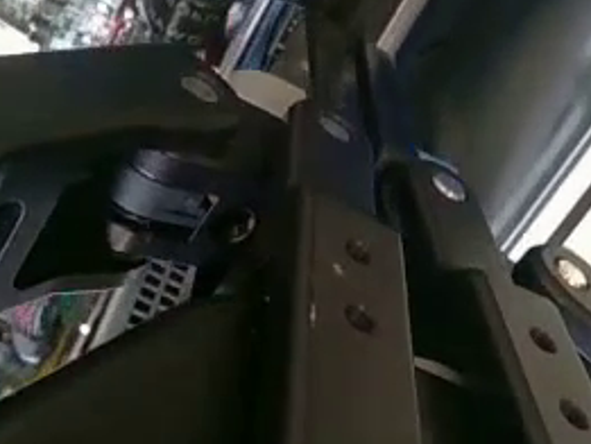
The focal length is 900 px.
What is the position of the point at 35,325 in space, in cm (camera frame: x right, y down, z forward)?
(-10.9, 4.2, 38.4)

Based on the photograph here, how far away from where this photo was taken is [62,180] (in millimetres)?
95

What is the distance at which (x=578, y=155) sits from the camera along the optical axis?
0.177 meters

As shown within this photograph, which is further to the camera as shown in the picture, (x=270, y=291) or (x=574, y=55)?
(x=574, y=55)

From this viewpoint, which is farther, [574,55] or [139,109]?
[574,55]

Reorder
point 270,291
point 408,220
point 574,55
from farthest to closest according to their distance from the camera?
point 574,55, point 408,220, point 270,291

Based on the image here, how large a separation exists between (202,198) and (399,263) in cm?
2.6

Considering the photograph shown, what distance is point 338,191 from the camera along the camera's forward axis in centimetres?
10.6

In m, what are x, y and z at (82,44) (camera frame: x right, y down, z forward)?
(-0.078, -0.066, 0.325)

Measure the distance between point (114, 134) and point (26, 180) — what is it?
0.44 inches

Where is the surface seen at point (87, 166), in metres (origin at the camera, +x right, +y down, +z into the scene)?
(-0.023, -0.006, 0.097)

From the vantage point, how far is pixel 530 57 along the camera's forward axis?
0.770 feet

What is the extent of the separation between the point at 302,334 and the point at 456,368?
2.5 cm

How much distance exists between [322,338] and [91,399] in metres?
0.020

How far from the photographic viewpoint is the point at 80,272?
0.105 metres

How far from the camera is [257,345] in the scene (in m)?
0.085

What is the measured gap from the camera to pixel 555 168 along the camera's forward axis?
0.184 metres

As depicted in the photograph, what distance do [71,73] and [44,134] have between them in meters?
0.013

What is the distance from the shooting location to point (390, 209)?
12.0 cm

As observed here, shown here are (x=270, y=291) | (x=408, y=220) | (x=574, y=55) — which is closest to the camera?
(x=270, y=291)

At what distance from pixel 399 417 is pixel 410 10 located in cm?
11.8

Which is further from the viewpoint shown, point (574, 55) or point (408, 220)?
point (574, 55)

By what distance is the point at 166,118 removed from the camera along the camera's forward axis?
0.102 meters
